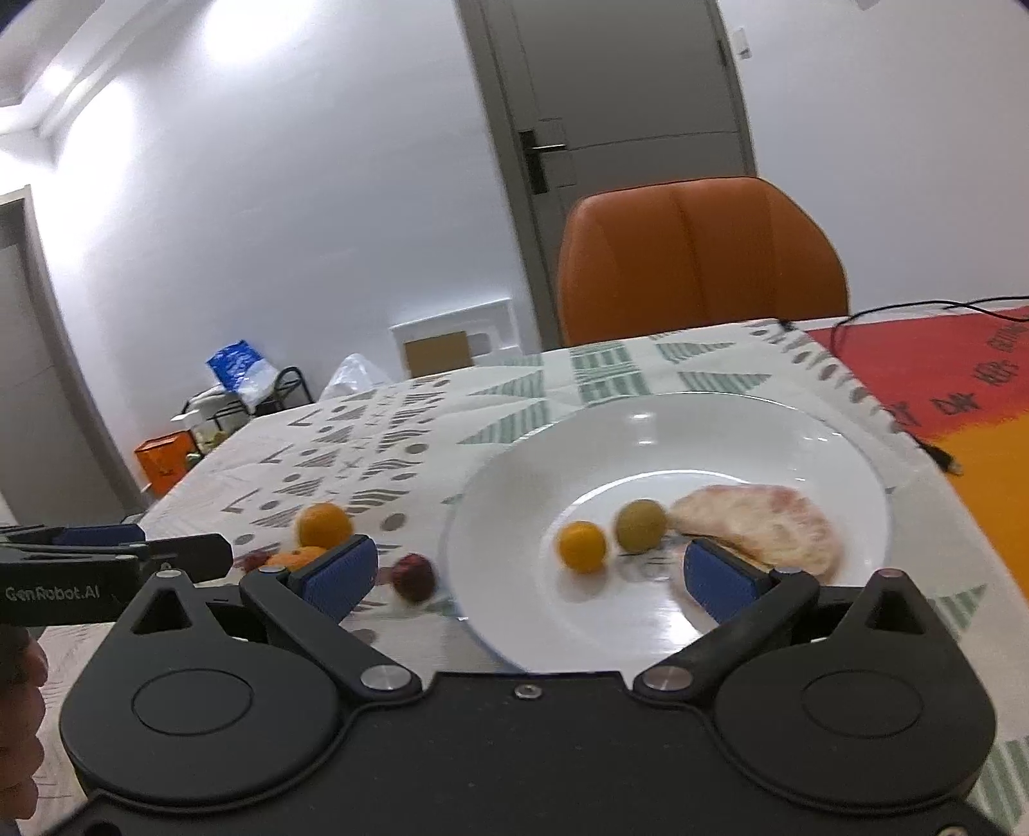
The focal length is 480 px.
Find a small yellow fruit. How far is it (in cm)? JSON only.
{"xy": [580, 541], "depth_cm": 21.8}
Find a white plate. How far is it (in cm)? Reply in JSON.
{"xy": [552, 619], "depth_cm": 19.9}
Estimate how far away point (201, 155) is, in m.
1.432
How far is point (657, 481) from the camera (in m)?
0.269
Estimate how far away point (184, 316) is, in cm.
177.1
